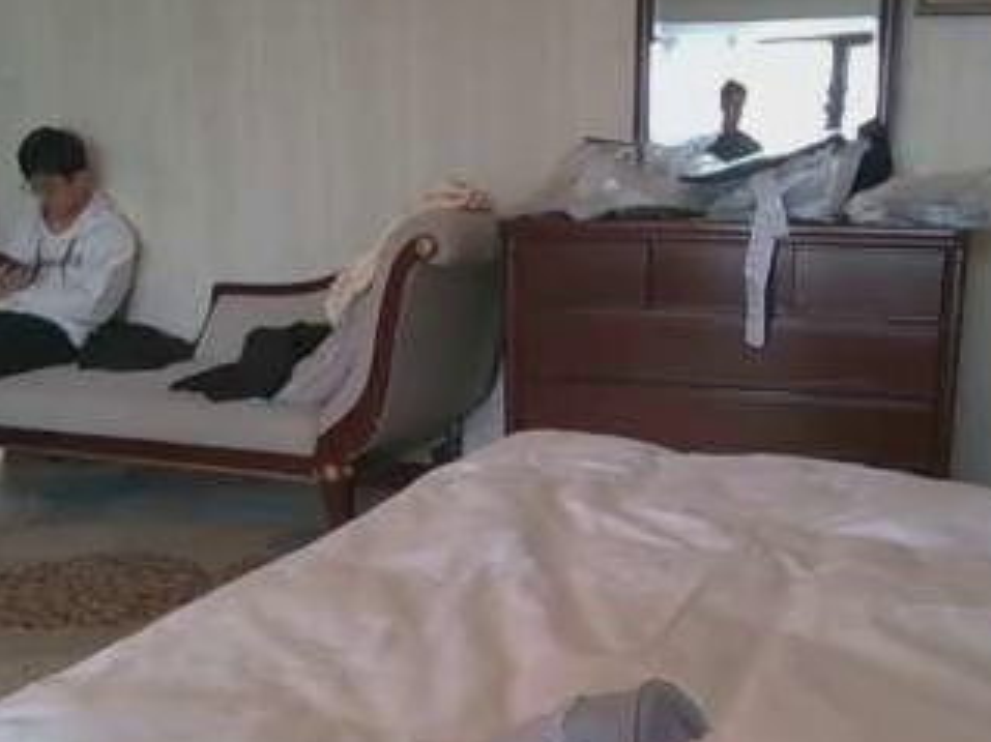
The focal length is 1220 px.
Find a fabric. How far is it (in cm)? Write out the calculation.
Pixel: (82, 265)
Opposite edges: (45, 317), (104, 194)
Size in the image = √((104 - 45)² + (317 - 194)²) = 136 px
True size ≈ 47.0 cm
Depth = focal length × true size / size in the image = 1220 × 47.0 / 136 = 421.6 cm
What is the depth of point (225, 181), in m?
3.973
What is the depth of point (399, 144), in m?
3.740
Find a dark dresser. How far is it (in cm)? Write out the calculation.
Pixel: (629, 349)
Opposite edges: (509, 319), (955, 354)
Size in the image = √((955 - 509)² + (354 - 319)²) = 447 px
True size ≈ 113.7 cm
Depth = focal length × true size / size in the image = 1220 × 113.7 / 447 = 310.3 cm
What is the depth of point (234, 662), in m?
0.917
